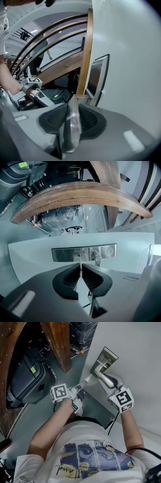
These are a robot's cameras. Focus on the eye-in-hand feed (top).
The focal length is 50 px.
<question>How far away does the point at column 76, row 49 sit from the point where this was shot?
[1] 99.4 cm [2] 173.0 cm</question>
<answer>[2]</answer>
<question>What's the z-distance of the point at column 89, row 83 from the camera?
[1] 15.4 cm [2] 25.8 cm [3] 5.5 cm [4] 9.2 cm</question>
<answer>[1]</answer>
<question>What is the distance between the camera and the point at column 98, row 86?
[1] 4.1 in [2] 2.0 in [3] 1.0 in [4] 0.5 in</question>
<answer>[1]</answer>
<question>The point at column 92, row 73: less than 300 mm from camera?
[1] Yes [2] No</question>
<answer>[1]</answer>
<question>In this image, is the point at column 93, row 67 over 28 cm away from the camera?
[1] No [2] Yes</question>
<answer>[1]</answer>
